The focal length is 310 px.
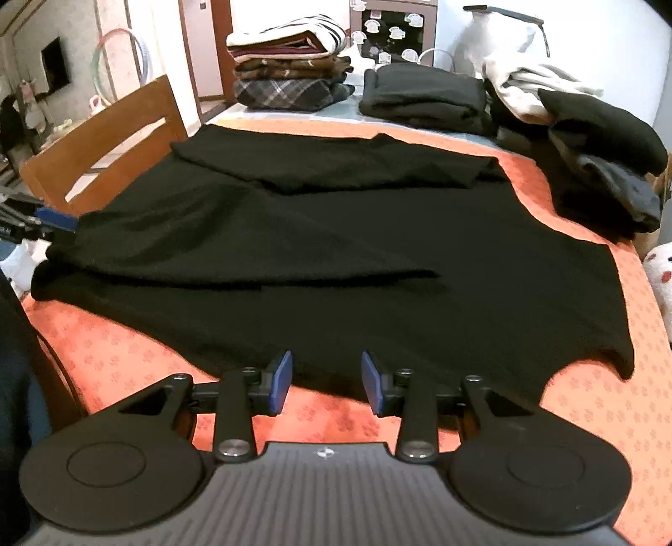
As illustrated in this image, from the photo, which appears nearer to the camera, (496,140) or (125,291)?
(125,291)

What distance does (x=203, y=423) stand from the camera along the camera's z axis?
18.7 centimetres

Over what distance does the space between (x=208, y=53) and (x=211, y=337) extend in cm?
391.5

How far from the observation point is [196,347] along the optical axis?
22.5 centimetres

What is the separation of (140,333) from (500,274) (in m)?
0.334

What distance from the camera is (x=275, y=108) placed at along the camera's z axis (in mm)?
578

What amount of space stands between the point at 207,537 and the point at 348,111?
0.659 metres

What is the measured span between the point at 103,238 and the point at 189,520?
389mm

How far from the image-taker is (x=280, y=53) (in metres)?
0.479

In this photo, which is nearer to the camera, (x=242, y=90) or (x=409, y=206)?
(x=409, y=206)

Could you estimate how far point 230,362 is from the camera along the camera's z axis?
8.53 inches

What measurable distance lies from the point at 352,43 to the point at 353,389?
3.329 ft

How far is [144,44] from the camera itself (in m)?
1.744

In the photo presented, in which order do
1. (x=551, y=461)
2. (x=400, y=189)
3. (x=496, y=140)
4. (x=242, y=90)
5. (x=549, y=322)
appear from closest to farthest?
(x=551, y=461), (x=549, y=322), (x=400, y=189), (x=496, y=140), (x=242, y=90)

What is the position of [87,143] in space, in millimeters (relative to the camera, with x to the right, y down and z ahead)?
(-464, -271, 432)

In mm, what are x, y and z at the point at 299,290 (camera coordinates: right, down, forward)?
(-22, 6, 261)

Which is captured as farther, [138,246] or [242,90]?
[242,90]

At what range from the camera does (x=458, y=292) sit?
255 millimetres

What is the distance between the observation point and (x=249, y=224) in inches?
12.61

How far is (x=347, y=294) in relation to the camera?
0.257 metres

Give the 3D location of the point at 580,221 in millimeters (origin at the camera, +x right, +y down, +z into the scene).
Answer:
(355, -86, 324)

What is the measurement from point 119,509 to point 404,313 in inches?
9.15

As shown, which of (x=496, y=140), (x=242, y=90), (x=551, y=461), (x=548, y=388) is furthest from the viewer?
(x=242, y=90)
